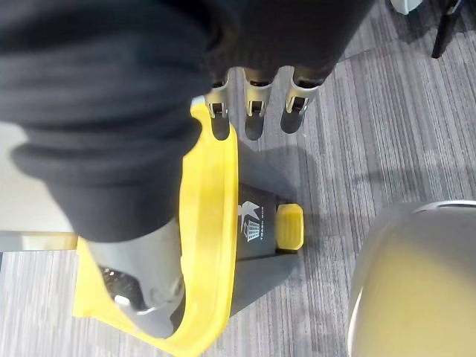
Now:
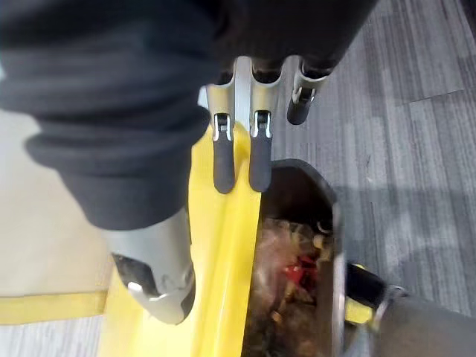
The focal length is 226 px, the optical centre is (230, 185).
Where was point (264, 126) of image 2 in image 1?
moved
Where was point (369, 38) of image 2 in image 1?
hidden
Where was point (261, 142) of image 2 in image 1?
moved
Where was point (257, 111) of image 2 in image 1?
moved
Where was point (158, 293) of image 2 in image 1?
on the gripper
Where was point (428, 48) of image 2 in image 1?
hidden
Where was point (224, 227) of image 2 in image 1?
hidden
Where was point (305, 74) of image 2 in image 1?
on the gripper
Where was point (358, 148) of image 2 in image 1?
hidden
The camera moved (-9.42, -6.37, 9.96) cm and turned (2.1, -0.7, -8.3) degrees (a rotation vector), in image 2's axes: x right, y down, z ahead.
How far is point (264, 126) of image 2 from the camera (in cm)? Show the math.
Match in image 1: it moved, so can't triangulate
Depth by eye ≈ 13.3 cm
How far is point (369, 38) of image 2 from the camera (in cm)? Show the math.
Match in image 1: hidden, so can't triangulate
Depth by eye ≈ 66.4 cm
